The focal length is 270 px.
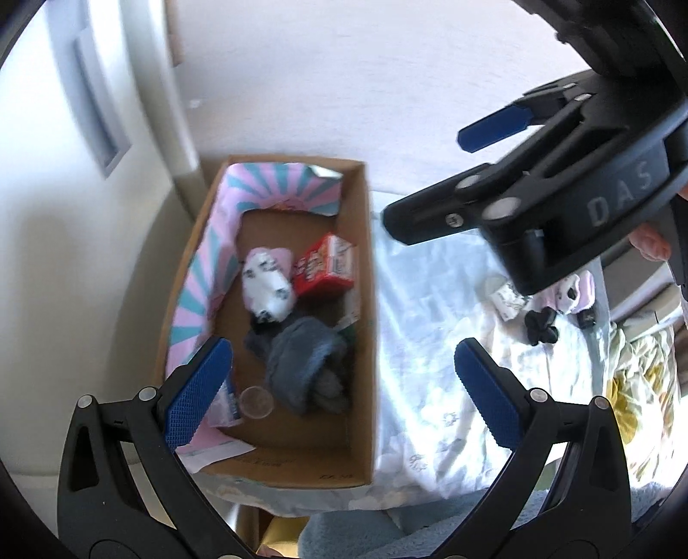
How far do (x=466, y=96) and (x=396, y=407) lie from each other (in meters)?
0.360

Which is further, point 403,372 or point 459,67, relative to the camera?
point 403,372

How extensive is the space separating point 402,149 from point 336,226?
142 millimetres

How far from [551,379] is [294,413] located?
409mm

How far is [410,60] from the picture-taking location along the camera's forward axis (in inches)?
7.35

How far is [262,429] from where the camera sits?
0.250 meters

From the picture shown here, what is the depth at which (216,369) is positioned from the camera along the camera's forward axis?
0.093 meters

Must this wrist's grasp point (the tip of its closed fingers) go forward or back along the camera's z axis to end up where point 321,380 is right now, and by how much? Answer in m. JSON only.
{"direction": "forward", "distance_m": 0.100}

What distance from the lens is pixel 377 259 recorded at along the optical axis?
1.225 feet

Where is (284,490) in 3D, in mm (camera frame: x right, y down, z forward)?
(-66, 241, 220)

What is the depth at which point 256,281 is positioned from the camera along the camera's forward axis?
0.277 meters

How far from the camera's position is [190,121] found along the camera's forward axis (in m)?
0.251

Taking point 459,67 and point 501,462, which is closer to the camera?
point 459,67

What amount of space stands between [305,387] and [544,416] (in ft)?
0.670

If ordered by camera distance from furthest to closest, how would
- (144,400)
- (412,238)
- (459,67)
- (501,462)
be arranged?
(501,462) → (459,67) → (412,238) → (144,400)

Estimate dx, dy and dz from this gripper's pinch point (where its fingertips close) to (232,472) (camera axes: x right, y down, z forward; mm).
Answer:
(-90, 125, 26)

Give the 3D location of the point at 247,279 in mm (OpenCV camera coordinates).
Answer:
(-106, 4, 281)

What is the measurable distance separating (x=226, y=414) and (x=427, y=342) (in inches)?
10.21

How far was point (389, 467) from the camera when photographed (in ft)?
0.802

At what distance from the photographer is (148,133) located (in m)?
0.223

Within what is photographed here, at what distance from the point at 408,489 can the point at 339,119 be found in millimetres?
437

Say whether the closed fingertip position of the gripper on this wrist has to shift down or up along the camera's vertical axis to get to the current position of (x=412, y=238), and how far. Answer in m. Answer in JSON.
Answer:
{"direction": "up", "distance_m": 0.050}

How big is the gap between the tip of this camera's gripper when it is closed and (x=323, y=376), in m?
0.118

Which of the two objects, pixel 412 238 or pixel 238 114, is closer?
pixel 412 238

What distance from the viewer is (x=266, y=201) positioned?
348 millimetres

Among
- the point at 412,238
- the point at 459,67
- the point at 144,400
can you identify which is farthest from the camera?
the point at 459,67

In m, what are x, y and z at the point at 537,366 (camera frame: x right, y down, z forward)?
(0.315, 0.147, 0.326)
